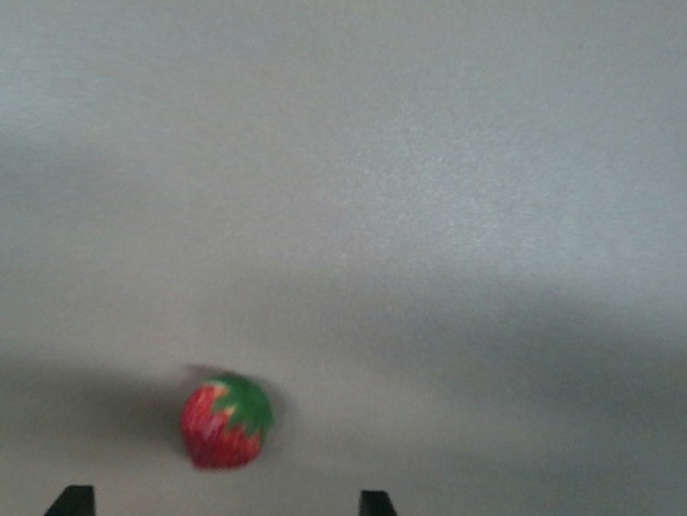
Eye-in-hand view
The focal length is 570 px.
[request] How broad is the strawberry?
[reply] 32 mm
